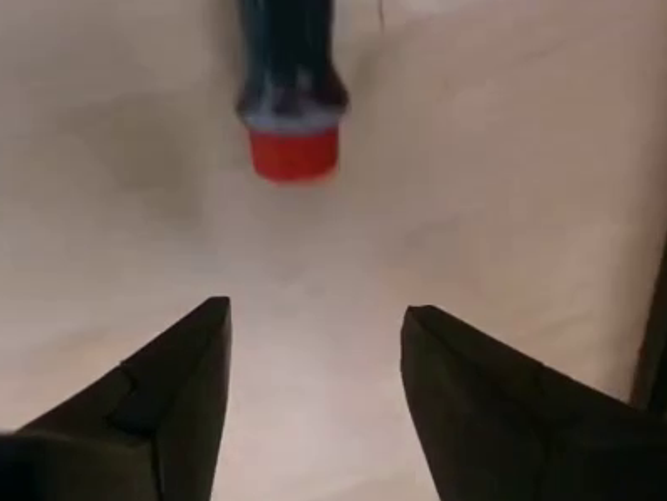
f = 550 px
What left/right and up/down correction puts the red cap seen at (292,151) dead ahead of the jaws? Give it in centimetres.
The offset is 0.6 cm to the left and 3.5 cm up.
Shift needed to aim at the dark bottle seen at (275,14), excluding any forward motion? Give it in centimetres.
It needs 0.9 cm to the left and 5.7 cm up.
